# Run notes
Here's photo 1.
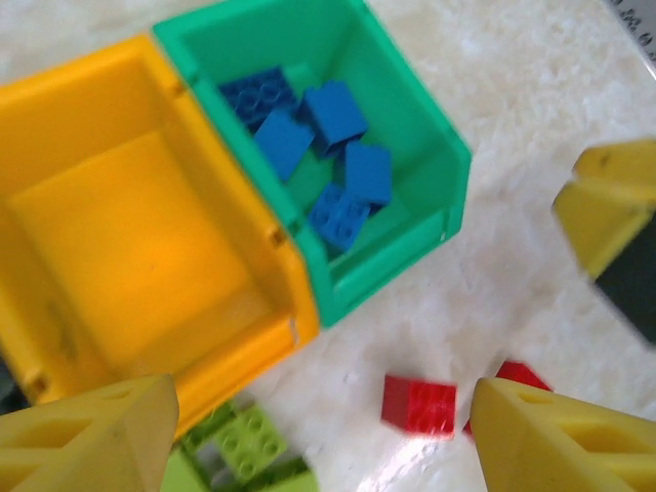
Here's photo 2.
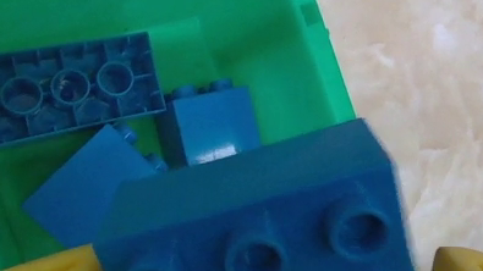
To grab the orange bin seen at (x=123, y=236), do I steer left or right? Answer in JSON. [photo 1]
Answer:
{"estimate": "left"}
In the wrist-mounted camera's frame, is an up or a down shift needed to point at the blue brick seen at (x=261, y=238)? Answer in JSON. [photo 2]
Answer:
{"estimate": "up"}
